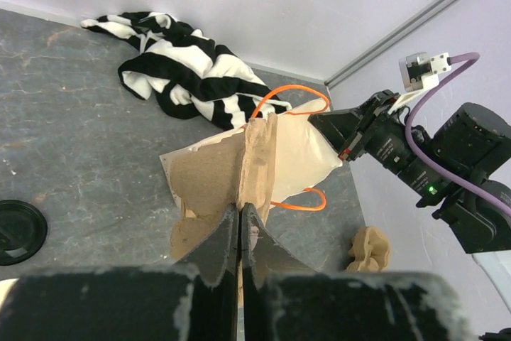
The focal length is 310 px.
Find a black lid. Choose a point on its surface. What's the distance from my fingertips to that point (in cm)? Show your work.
Where the fingertips would meet: at (240, 210), depth ≈ 14.9 cm
Black lid: at (8, 225), depth ≈ 45.4 cm
Ahead = object depth − fingertip depth = 45.4 − 14.9 = 30.5 cm
Right of the fingertips ≈ -35.0 cm
Down from the fingertips ≈ 6.2 cm
Straight-line distance = √(ahead² + right² + down²) = √(30.5² + (-35.0)² + 6.2²) = 46.8 cm
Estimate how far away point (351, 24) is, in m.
0.829
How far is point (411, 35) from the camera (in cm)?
86.4
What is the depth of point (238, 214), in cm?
12.9
